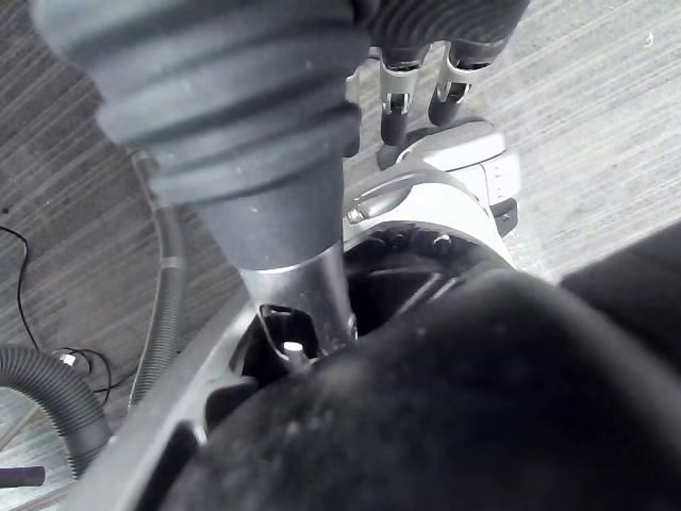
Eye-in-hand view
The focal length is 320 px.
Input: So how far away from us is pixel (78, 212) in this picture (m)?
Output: 0.64 m
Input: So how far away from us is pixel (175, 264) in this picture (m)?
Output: 0.63 m
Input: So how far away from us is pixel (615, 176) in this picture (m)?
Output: 0.52 m
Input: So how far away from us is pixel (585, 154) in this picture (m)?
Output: 0.51 m
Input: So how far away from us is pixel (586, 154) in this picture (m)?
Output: 0.51 m
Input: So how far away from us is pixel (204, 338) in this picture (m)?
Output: 0.07 m
